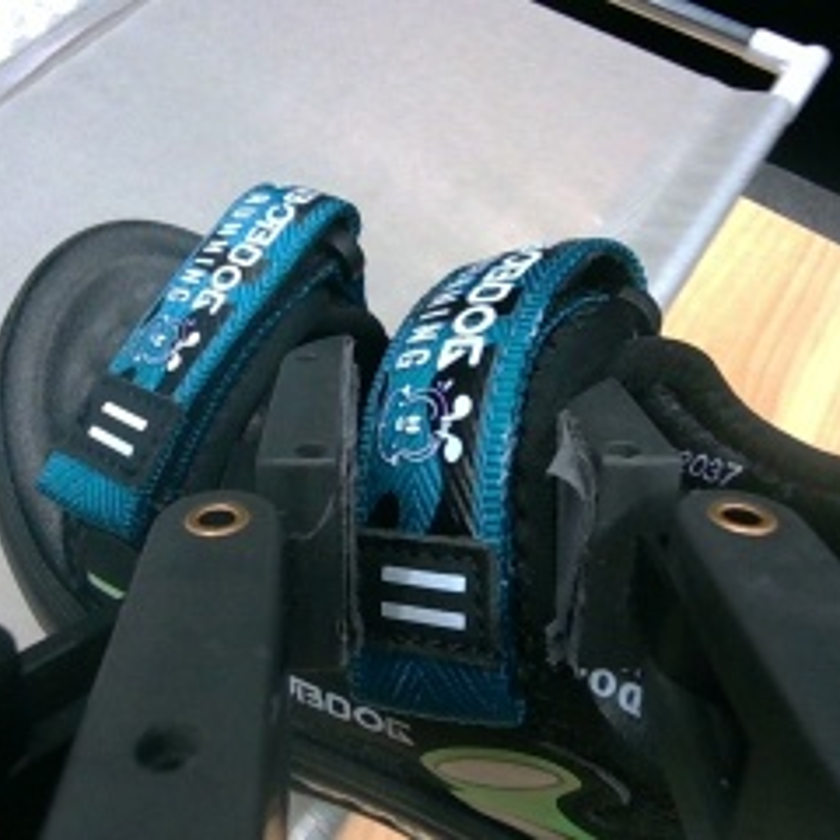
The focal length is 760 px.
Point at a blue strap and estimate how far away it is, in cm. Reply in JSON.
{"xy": [117, 470], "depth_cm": 10.6}
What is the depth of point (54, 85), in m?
0.274
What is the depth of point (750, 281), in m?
0.475
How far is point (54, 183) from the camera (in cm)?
25.4
